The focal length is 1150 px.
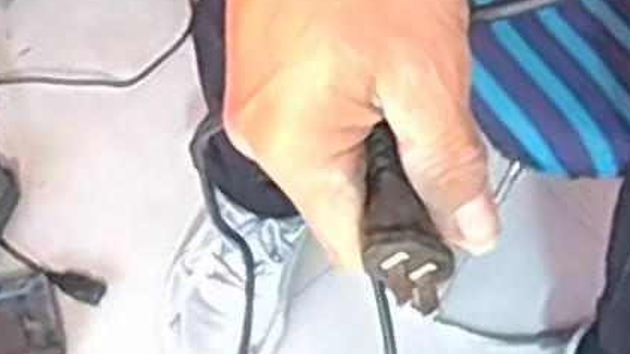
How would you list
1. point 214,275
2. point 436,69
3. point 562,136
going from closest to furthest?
1. point 436,69
2. point 562,136
3. point 214,275

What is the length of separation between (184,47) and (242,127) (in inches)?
34.87

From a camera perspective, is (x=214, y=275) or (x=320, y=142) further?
(x=214, y=275)

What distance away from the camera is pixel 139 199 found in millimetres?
1127

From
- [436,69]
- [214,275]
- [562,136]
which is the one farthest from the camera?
[214,275]

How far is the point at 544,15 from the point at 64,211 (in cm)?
49.6

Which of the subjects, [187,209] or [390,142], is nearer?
[390,142]

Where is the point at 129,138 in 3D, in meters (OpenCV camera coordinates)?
(-0.188, -0.040, 1.157)

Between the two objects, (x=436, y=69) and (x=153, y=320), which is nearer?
(x=436, y=69)

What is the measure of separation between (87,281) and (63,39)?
27.9 cm

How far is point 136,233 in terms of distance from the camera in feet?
3.647

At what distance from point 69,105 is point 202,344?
29.9 centimetres

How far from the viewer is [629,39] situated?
37.44 inches

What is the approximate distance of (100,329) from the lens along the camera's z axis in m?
1.062

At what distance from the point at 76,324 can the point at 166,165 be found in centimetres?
18.9

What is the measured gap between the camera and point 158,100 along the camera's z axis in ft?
3.874

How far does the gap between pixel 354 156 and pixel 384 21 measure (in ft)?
0.140

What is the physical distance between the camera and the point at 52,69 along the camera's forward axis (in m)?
1.184

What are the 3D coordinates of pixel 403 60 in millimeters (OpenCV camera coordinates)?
(25, -34, 337)

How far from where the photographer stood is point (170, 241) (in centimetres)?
111.2

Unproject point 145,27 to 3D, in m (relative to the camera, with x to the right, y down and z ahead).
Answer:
(-0.180, -0.159, 1.220)

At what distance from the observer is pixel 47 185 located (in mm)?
1116

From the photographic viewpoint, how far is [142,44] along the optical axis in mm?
1210
